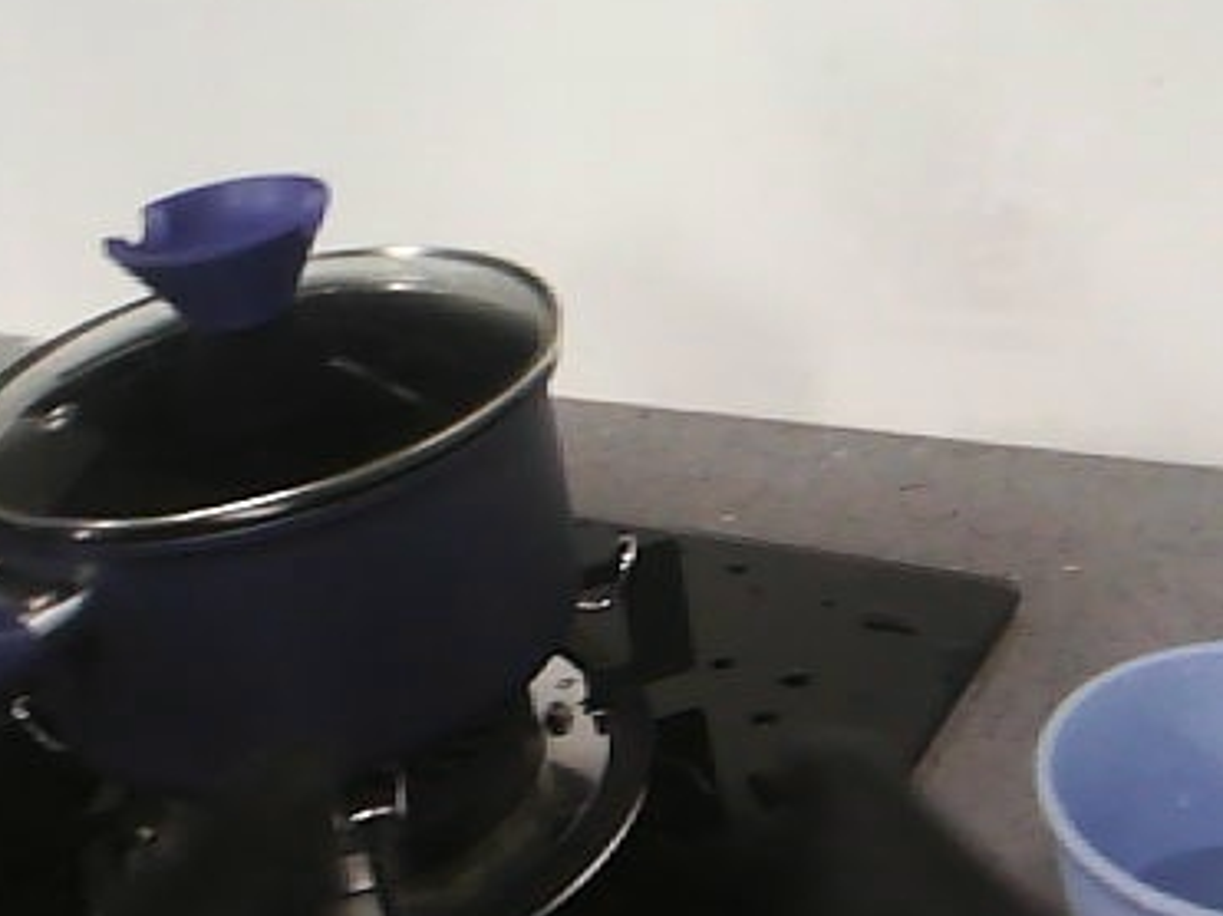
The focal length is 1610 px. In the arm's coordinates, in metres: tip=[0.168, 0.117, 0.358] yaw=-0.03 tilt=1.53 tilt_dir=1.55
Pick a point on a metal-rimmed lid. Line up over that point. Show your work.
Metal-rimmed lid: pixel (377, 317)
Where the gripper would land: below the picture
Error right in the picture ≈ -0.070 m
Error up in the picture ≈ 0.351 m
Picture right, in the arm's axes = (cos(yaw), sin(yaw)) = (cos(-0.03), sin(-0.03)) = (1.000, -0.030)
Picture up, in the arm's axes = (-sin(yaw), cos(yaw)) = (0.030, 1.000)
Move = error right × picture right + error up × picture up = -0.070 × (1.000, -0.030) + 0.351 × (0.030, 1.000) = (-0.059, 0.353) m
Goal = tip + move = (0.168, 0.117) + (-0.059, 0.353) = (0.109, 0.470) m
Length of the move = √((-0.059)² + 0.353²) = 0.358 m
Lined up before the move (within 0.02 m)? 0.358 ≥ 0.02, so no
